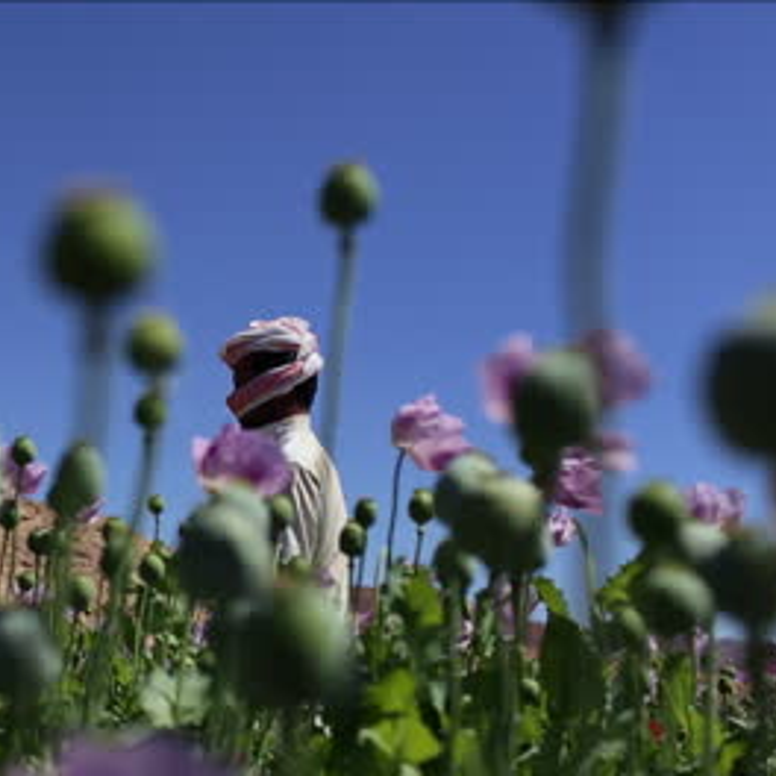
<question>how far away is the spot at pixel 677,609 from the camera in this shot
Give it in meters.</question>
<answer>Approx. 1.77 m</answer>
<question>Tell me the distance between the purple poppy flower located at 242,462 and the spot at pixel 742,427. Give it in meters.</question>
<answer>Approx. 0.55 m</answer>
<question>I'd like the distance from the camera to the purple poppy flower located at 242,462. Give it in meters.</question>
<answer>Approx. 1.86 m</answer>
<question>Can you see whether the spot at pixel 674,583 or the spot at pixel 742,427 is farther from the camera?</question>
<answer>The spot at pixel 674,583</answer>
